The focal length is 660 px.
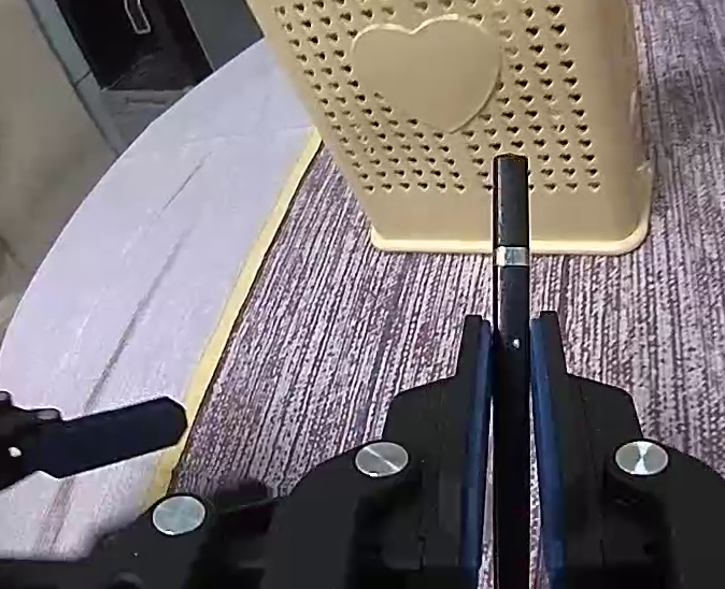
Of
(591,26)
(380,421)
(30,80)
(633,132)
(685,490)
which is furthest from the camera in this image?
(30,80)

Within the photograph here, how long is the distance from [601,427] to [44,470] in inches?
7.17

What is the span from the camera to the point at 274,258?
0.354m

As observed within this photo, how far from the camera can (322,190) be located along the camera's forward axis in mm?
377

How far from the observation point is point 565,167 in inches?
9.44

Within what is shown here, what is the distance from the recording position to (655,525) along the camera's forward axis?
0.071 meters

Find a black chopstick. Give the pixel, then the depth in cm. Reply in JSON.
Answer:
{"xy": [512, 235], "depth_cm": 12.1}

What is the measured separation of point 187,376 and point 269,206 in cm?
11.8

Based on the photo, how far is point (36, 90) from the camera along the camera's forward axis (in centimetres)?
106.0

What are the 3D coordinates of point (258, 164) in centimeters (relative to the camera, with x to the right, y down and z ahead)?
(-6.9, -8.2, 42.3)

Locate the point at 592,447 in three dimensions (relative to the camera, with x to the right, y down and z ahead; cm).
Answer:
(3.0, 2.2, 8.5)

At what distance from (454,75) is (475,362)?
14.8cm

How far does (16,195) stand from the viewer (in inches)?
42.52

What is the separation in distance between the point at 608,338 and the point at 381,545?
19.0 centimetres

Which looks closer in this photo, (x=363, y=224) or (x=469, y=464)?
(x=469, y=464)

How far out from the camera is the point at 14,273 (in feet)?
3.625

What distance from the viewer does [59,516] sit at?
290 millimetres

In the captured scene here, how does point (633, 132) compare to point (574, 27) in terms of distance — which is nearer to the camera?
point (574, 27)

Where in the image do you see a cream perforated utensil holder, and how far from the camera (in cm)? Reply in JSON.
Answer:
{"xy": [461, 85], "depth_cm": 22.5}
